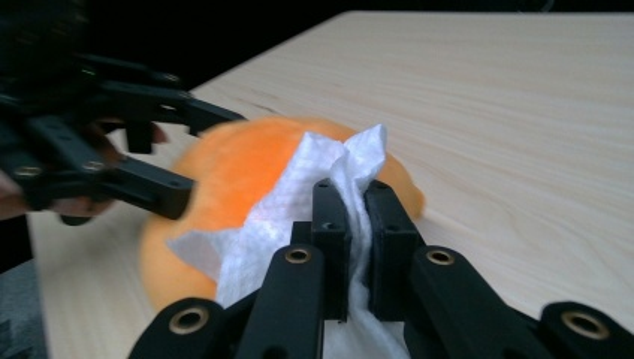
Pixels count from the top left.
How much is the distance from the wipe @ x=299, y=202 to the orange plush ball @ x=226, y=171? No need to be exact.
=> About 48 millimetres
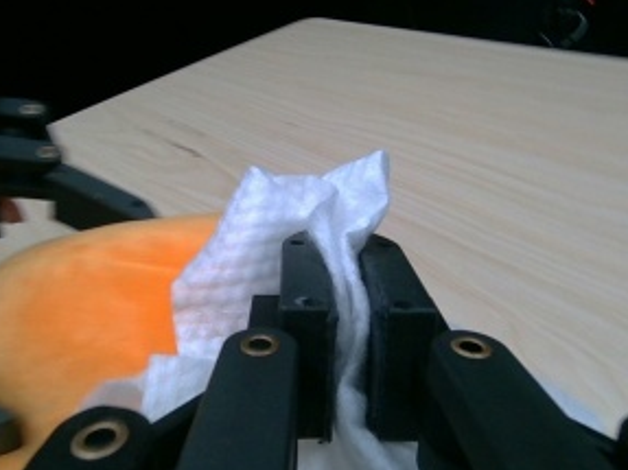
How much is the distance from the surface at x=399, y=90 to the white textured wipe @ x=243, y=252? No need to be exact.
=> About 382 millimetres
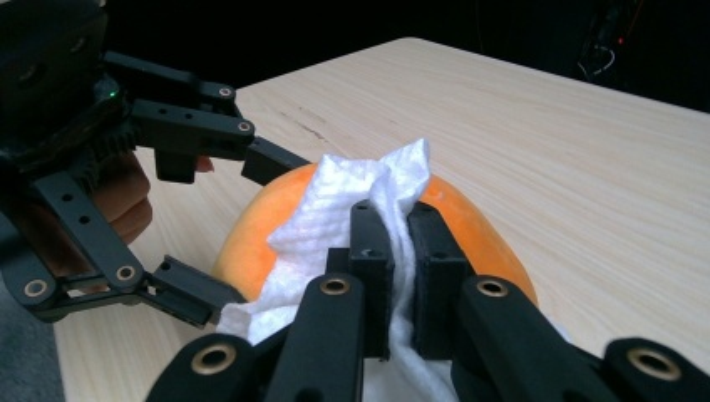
How much is the distance from the wipe @ x=335, y=208 to the surface at x=580, y=161? No need to be exact.
=> About 321 millimetres
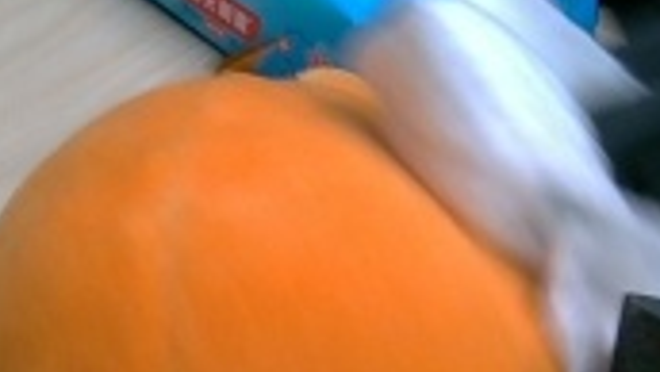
How much is the distance from the surface at x=40, y=9 to the surface at x=439, y=297? No need to be exact.
=> About 320 millimetres
